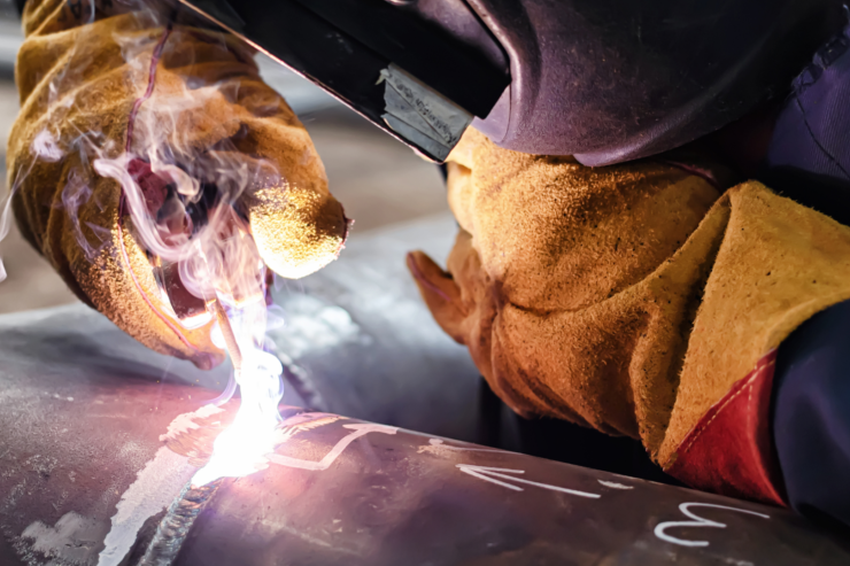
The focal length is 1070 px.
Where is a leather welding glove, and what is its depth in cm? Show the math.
Pixel: (638, 299)
Edge pixels: (412, 253), (782, 338)
Size in pixels = √((782 − 412)² + (338 − 253)²) = 380 px
Real size ≈ 18.0 cm
Distance = focal length × real size / size in pixels = 1070 × 18.0 / 380 = 50.7 cm
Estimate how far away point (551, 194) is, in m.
0.533
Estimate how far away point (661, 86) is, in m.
0.474
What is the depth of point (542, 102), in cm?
48.3
